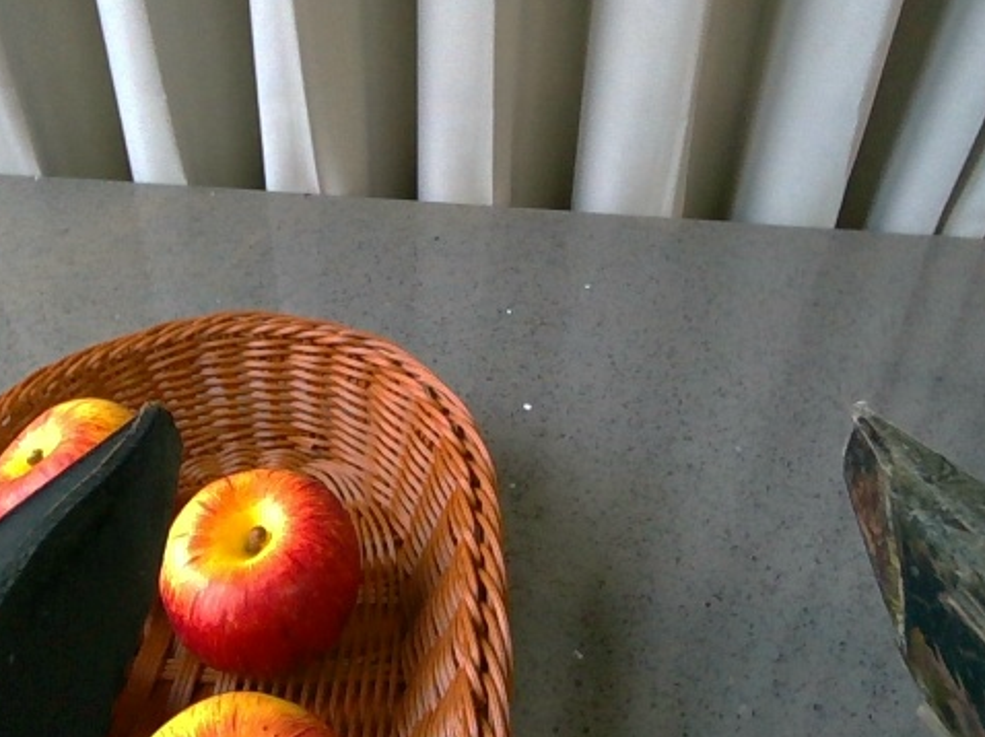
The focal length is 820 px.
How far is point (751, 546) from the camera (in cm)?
38.5
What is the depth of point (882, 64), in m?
0.58
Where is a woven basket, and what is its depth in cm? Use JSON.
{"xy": [262, 390], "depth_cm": 41.5}
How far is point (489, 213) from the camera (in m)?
0.67
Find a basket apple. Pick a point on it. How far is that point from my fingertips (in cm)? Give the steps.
Where the fingertips would meet: pixel (501, 433), depth ≈ 10.2 cm
Basket apple: pixel (262, 554), depth ≈ 28.0 cm
Ahead = object depth − fingertip depth = 28.0 − 10.2 = 17.8 cm
Right of the fingertips ≈ -6.6 cm
Down from the fingertips ≈ 7.9 cm
Distance = √(ahead² + right² + down²) = √(17.8² + (-6.6)² + 7.9²) = 20.6 cm
